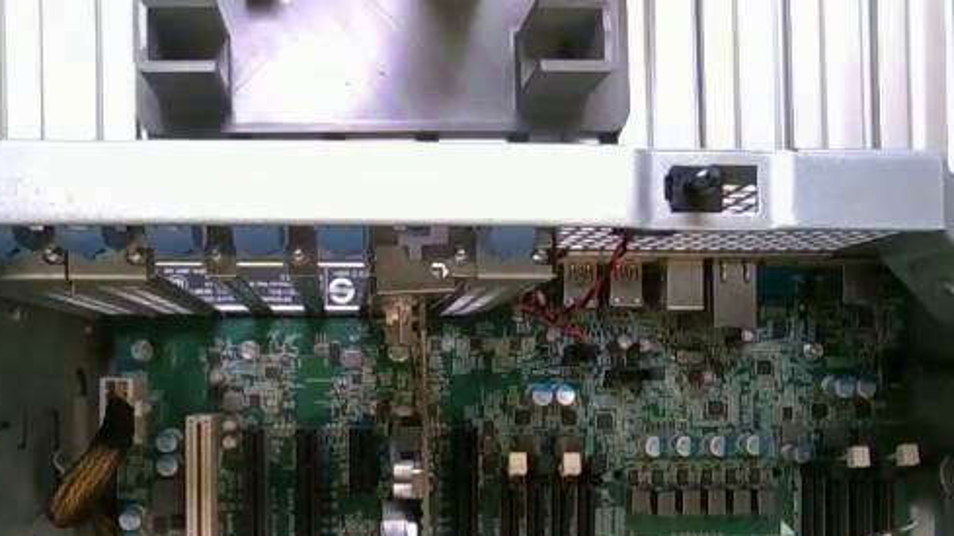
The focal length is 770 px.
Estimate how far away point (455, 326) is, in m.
0.307
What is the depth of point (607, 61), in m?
0.290
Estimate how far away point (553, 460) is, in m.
0.292
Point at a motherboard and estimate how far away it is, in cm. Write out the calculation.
Pixel: (613, 509)
Endpoints: (119, 509), (874, 533)
Apparent size = √((874 - 119)² + (533 - 509)²) = 755 px
Real size ≈ 30.2 cm
Depth = focal length · real size / apparent size = 770 · 30.2 / 755 = 30.8 cm
